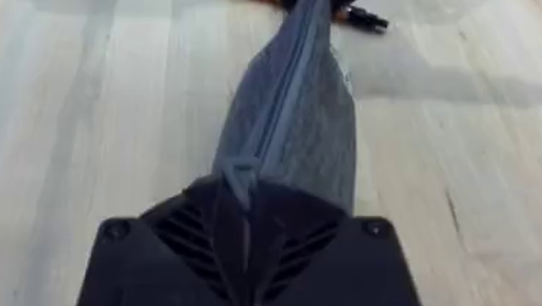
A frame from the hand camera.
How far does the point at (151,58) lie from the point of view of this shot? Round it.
around 39 centimetres

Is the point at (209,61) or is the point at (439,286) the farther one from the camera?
the point at (209,61)

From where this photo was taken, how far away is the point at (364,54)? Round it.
around 41 centimetres

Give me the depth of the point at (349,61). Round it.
around 41 centimetres

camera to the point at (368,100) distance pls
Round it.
around 38 centimetres

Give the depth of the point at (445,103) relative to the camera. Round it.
around 39 centimetres

